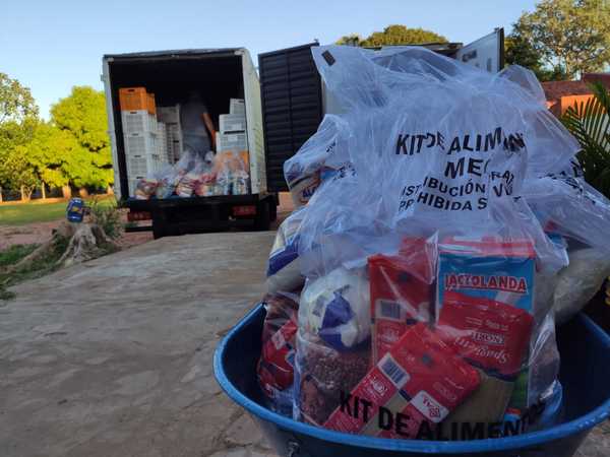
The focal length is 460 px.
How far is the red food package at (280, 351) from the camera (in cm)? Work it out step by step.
Edge pixels: (280, 293), (272, 396)
Physical span ≈ 24.5 cm
Span in pixels = √((280 − 272)² + (396 − 293)²) = 103 px
Distance = focal length × physical span ÷ span in pixels = 460 × 24.5 ÷ 103 = 109.4 cm
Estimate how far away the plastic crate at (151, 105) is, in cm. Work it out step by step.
Edge pixels: (150, 93), (151, 115)
Physical span ≈ 35.6 cm
Span in pixels = √((151 − 150)² + (115 − 93)²) = 22 px
Distance = focal length × physical span ÷ span in pixels = 460 × 35.6 ÷ 22 = 744.4 cm
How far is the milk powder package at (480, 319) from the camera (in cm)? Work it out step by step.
Edge pixels: (486, 239), (481, 422)
Physical span ≈ 28.7 cm
Span in pixels = √((486 − 481)² + (422 − 239)²) = 183 px
Distance = focal length × physical span ÷ span in pixels = 460 × 28.7 ÷ 183 = 72.1 cm
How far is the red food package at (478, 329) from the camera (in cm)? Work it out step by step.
Edge pixels: (437, 320), (527, 345)
Physical span ≈ 14.5 cm
Span in pixels = √((527 − 437)² + (345 − 320)²) = 93 px
Distance = focal length × physical span ÷ span in pixels = 460 × 14.5 ÷ 93 = 71.7 cm
